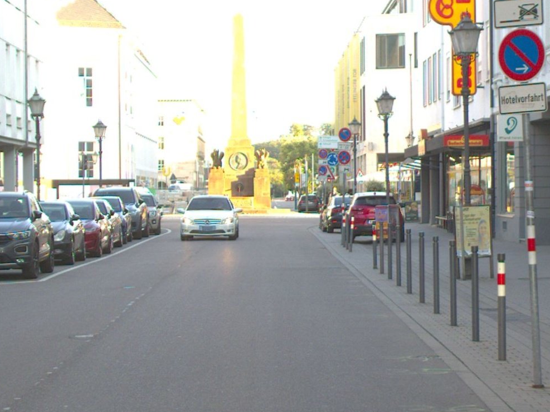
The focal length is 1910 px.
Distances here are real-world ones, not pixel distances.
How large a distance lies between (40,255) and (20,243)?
0.41 m

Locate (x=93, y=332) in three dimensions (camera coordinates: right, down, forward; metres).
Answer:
(-1.90, 1.32, 20.05)

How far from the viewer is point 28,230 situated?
109 ft

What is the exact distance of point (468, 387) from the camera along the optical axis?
14893 millimetres

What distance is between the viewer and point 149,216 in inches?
2454

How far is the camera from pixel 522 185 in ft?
191

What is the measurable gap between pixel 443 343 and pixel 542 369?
2.71 meters

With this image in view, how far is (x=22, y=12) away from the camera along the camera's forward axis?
75168mm

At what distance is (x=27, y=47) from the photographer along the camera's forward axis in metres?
76.8

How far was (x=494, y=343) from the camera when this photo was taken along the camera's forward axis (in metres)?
19.1

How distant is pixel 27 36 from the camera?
76226mm

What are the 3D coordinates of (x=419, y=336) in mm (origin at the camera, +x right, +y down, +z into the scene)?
(1513, 1355, 19974)

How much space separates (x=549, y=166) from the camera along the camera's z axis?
50.8 m

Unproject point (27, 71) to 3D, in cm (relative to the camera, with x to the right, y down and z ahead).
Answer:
(-994, -535, 7679)
